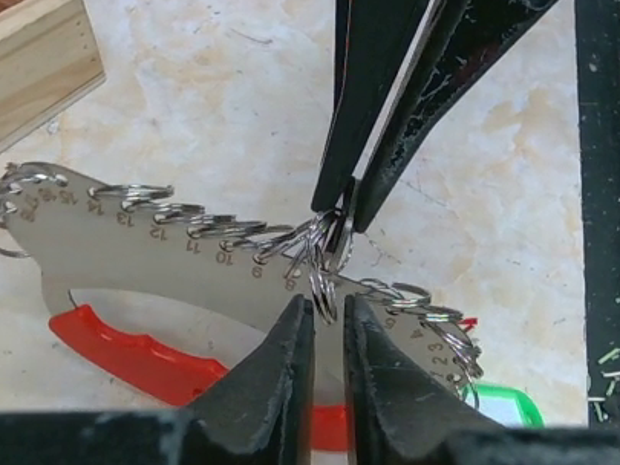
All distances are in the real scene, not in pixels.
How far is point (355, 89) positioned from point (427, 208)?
0.158m

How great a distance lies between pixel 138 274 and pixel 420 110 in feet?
0.319

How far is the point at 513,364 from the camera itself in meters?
0.238

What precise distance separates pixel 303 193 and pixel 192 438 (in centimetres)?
24.6

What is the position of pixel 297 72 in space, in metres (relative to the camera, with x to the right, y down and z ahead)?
(-0.007, -0.088, 0.332)

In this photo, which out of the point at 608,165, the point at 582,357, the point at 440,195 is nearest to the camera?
the point at 582,357

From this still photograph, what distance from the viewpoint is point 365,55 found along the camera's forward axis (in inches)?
4.95

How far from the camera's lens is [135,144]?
0.974 feet

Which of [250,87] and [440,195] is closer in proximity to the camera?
[440,195]

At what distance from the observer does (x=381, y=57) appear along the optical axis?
12.5cm

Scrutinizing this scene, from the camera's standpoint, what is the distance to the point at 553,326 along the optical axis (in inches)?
9.77

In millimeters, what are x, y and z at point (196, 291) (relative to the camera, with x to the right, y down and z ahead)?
(-33, 17, 176)

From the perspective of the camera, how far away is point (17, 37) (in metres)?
0.264

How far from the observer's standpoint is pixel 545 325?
24.8cm

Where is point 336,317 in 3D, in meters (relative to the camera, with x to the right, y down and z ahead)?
(0.007, 0.023, 0.160)

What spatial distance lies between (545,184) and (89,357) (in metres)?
0.221

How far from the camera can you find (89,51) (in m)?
0.302

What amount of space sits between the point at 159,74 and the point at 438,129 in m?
0.153

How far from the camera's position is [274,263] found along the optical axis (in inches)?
6.39

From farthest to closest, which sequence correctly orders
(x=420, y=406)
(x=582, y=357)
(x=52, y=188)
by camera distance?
(x=582, y=357)
(x=52, y=188)
(x=420, y=406)

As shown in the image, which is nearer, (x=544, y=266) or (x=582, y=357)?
(x=582, y=357)

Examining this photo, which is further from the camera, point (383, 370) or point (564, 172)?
point (564, 172)

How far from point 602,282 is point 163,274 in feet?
0.688
